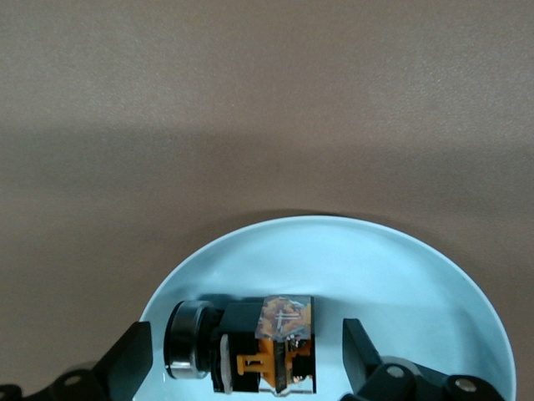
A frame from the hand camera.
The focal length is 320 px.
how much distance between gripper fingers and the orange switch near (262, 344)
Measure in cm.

3.1 centimeters.

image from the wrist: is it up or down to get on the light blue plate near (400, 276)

Up.

